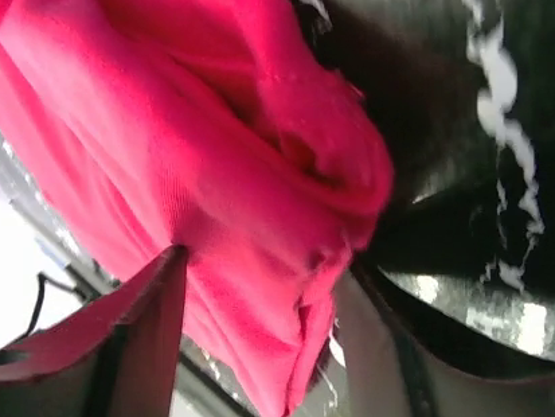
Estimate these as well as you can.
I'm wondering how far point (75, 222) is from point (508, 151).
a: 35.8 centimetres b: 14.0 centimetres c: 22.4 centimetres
c
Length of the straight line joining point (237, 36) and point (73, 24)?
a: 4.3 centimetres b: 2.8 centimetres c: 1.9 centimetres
a
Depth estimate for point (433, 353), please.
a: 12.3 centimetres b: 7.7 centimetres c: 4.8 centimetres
b
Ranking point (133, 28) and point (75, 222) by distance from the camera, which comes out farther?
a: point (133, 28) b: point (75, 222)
b
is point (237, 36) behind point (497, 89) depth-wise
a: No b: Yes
b
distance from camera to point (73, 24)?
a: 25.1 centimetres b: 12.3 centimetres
b
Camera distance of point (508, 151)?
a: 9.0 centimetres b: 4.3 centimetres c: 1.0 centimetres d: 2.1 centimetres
a
